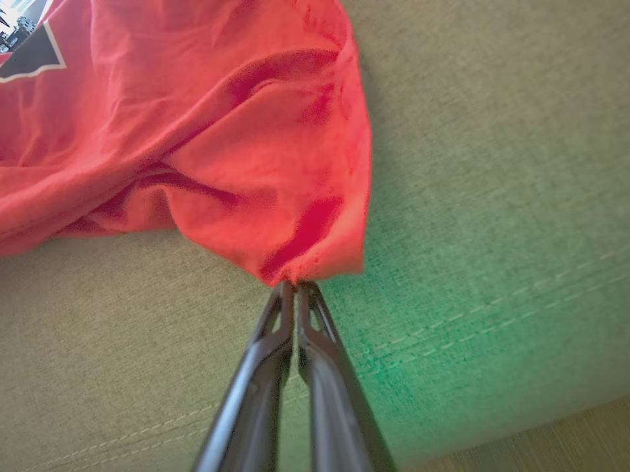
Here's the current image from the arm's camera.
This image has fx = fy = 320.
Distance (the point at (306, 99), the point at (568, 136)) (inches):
3.4
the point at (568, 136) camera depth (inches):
4.0
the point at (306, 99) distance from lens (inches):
5.0
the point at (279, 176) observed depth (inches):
4.7
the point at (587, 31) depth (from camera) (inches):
4.3
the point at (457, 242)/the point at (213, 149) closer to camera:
point at (457, 242)
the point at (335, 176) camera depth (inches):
4.7
